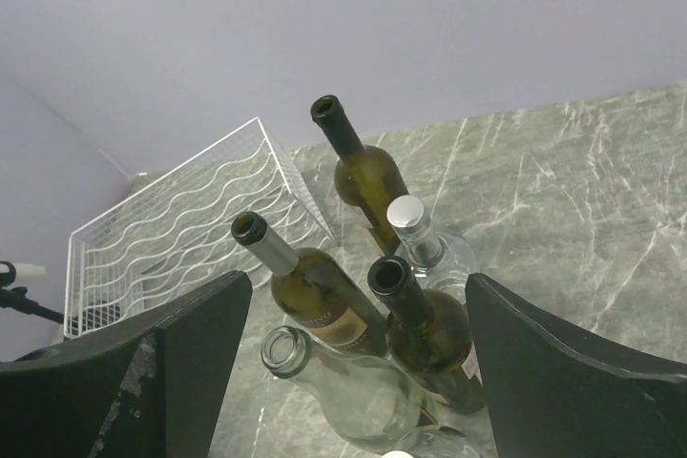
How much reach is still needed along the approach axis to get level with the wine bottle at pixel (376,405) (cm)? Estimated 2.1 cm.
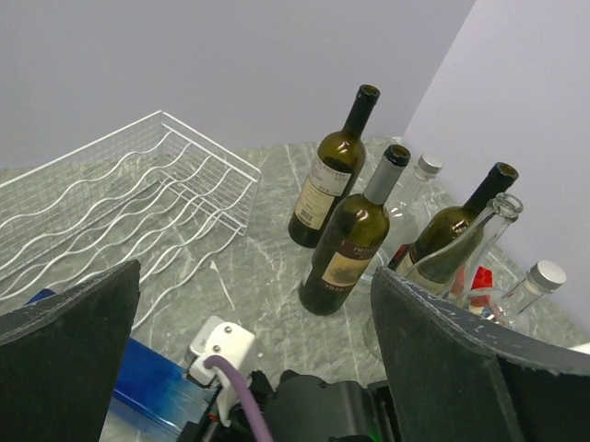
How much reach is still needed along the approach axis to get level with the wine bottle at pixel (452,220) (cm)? Estimated 25.2 cm.
